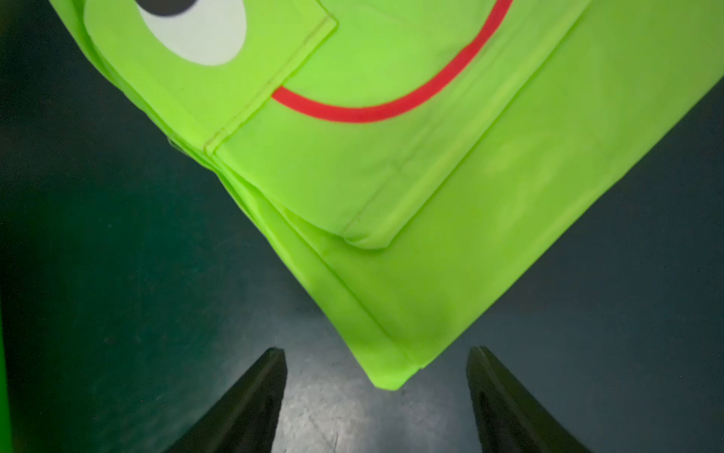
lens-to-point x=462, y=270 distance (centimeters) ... 12.1
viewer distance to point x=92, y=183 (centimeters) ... 12.7
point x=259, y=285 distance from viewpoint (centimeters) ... 12.8
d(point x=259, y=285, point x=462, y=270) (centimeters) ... 10.1
